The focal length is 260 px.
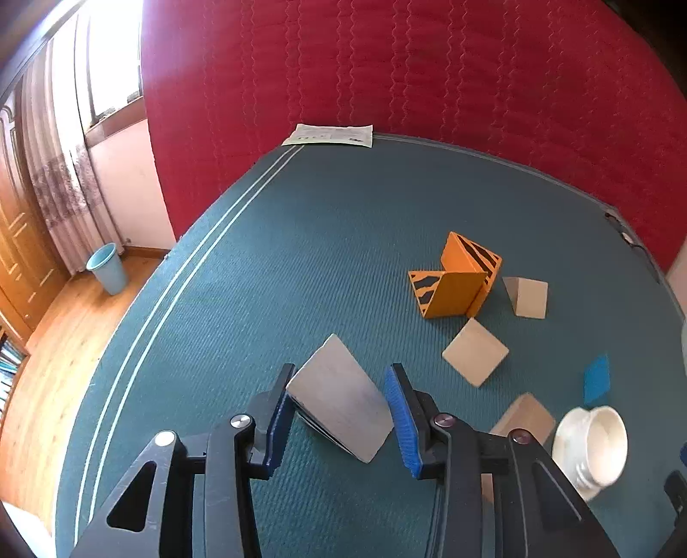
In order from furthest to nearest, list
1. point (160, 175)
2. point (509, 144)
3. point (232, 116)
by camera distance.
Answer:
point (160, 175), point (232, 116), point (509, 144)

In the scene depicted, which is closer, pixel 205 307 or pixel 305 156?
pixel 205 307

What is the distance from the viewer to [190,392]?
125 millimetres

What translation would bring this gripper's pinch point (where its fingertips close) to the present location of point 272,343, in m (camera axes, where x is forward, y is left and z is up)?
(0.017, 0.042, 0.011)

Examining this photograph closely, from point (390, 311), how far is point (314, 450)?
0.093 metres

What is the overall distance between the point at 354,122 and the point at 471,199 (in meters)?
0.297

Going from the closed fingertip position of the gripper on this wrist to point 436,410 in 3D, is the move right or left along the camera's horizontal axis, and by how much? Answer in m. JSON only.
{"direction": "right", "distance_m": 0.032}

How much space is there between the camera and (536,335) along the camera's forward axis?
0.496 feet

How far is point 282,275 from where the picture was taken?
7.15 inches

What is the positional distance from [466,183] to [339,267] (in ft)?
0.759

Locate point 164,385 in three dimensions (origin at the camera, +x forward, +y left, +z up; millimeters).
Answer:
(125, 108, -49)

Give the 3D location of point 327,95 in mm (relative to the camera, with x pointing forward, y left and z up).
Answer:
(385, 35, 386)

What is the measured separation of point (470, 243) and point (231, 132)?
55.5 centimetres

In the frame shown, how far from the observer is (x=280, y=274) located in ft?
0.600

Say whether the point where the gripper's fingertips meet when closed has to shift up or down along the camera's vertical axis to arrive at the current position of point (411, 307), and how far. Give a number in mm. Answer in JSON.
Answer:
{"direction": "up", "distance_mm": 31}

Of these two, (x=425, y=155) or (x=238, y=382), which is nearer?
(x=238, y=382)

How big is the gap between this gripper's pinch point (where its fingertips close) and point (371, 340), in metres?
0.028

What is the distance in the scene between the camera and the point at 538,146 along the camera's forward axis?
35.8 cm

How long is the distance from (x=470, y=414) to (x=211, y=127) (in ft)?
2.202

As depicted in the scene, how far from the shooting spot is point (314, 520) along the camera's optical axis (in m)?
0.088

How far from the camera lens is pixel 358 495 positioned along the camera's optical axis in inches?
3.79

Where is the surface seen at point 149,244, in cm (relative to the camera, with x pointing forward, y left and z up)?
(124.4, 117.3, 34.9)

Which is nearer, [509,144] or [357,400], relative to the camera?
[357,400]

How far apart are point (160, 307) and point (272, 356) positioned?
10.1cm

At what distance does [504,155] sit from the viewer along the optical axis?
0.396 m

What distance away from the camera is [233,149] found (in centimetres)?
48.4

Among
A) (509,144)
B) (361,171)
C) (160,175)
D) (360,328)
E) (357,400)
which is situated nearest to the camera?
(357,400)
